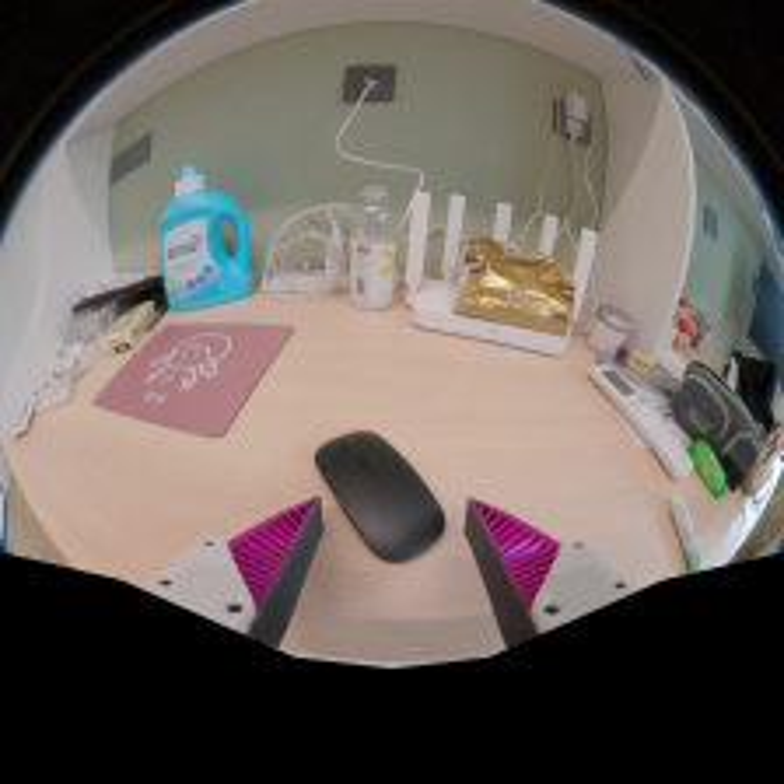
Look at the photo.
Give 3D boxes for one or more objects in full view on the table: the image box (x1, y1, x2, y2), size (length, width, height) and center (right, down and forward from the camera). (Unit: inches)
black computer mouse: [315, 430, 444, 564]; [4.0, 2.0, 1.0]; [-0.4, 2.7, 7.9] in

